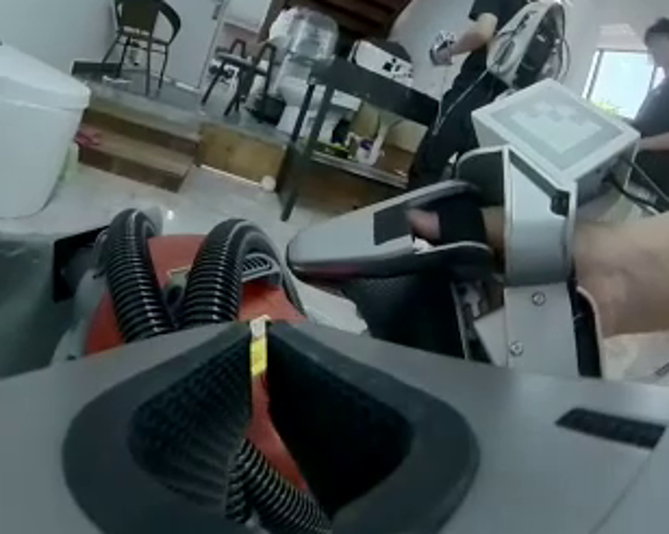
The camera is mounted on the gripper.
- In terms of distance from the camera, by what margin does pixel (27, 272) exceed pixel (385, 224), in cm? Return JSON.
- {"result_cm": 11.8}
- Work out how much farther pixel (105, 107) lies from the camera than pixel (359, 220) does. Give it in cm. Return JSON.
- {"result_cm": 122.0}
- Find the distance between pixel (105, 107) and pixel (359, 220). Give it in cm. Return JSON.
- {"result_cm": 194.7}
